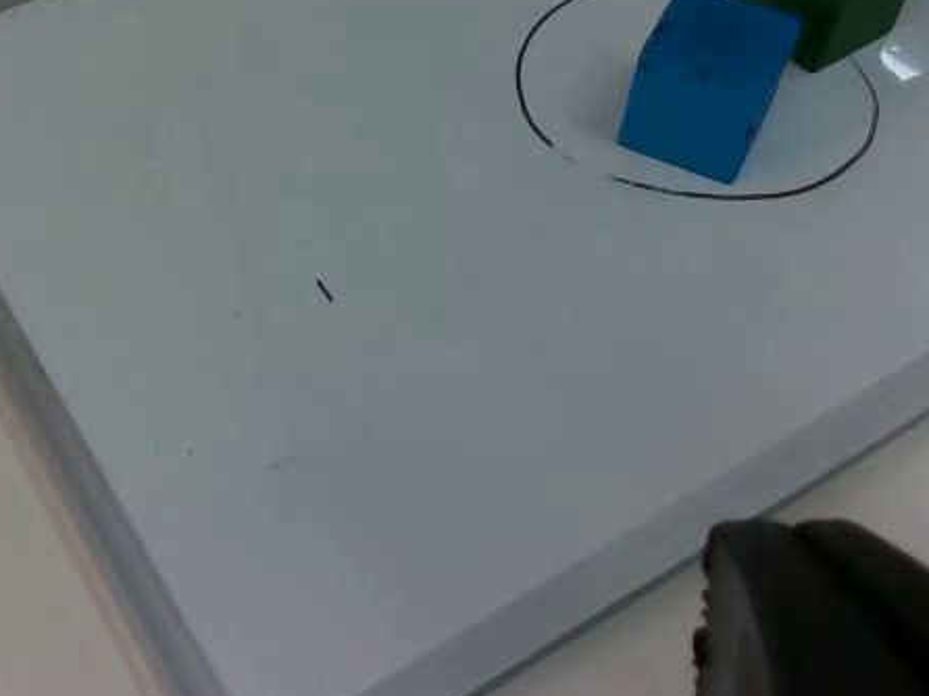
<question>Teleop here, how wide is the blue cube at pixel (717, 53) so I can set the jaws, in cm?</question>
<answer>4.9 cm.</answer>
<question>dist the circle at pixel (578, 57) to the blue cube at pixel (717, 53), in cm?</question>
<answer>8.6 cm.</answer>
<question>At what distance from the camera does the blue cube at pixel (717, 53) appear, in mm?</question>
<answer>483 mm.</answer>
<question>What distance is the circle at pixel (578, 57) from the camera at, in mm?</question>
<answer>560 mm.</answer>
